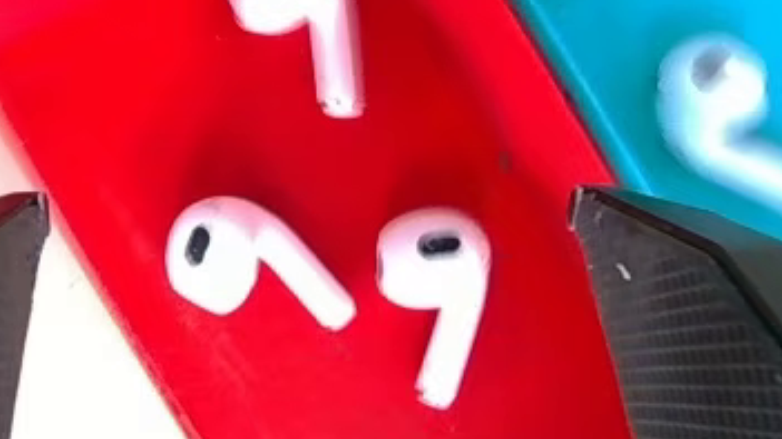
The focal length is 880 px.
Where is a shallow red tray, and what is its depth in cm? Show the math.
Location: (159, 119)
Endpoints: (183, 425), (605, 166)
Size in the image = sqrt((605 - 183)**2 + (425 - 166)**2) = 495 px
Actual size ~ 9.2 cm
Distance = focal length * actual size / size in the image = 880 * 9.2 / 495 = 16.4 cm
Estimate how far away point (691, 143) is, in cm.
16.4
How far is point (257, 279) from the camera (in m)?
0.166
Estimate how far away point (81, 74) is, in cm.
16.6
